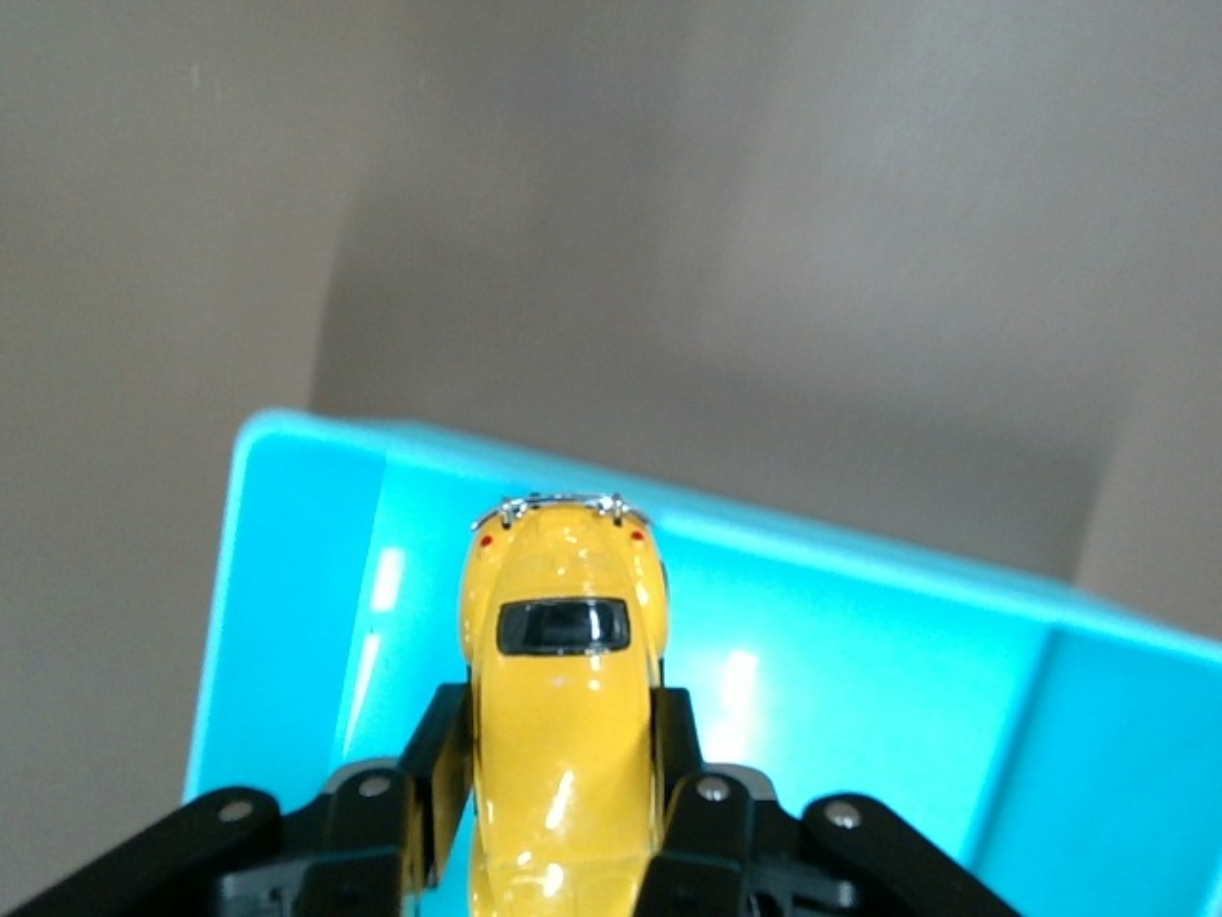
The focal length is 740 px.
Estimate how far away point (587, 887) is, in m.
0.142
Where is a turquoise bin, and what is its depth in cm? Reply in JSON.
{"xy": [1037, 725], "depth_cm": 30.8}
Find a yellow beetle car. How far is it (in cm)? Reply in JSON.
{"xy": [562, 612], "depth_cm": 14.8}
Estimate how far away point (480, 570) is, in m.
0.164
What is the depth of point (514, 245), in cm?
30.4
